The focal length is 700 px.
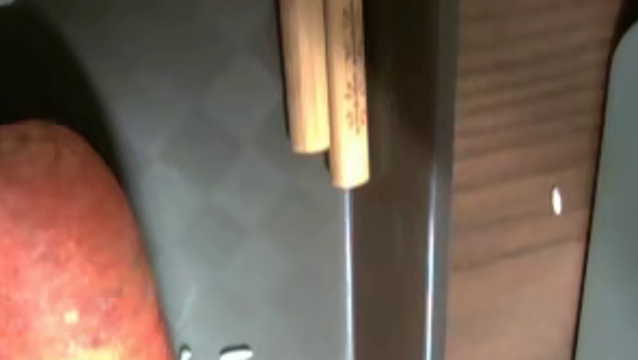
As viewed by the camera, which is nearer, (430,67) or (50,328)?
(50,328)

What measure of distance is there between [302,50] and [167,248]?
0.148 ft

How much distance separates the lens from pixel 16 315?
95 mm

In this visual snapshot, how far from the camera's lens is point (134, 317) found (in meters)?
0.106

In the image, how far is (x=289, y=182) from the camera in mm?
139

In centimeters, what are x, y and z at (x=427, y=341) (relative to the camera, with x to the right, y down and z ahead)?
(2.2, 3.4, 14.6)

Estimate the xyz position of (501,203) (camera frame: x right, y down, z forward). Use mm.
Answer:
(42, 6, 168)

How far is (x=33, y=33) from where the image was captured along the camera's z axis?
4.46 inches

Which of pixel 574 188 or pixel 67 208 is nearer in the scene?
pixel 67 208

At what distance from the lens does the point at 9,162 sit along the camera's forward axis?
9.4 centimetres

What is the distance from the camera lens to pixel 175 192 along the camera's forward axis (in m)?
0.131

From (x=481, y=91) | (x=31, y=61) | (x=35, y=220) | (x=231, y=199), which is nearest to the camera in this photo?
(x=35, y=220)

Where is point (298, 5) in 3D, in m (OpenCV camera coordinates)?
(-0.004, -0.030, 0.124)

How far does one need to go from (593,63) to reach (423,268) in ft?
0.212

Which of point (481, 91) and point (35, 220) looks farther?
point (481, 91)

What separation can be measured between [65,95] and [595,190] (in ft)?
0.415

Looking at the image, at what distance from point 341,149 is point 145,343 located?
51 mm

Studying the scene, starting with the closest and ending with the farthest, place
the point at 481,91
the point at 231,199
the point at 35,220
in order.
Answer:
the point at 35,220
the point at 231,199
the point at 481,91

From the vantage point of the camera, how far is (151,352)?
0.111m

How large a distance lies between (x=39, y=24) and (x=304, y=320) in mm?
79

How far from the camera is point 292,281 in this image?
14.6cm

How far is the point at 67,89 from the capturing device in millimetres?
118

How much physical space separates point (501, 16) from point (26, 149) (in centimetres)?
10.1
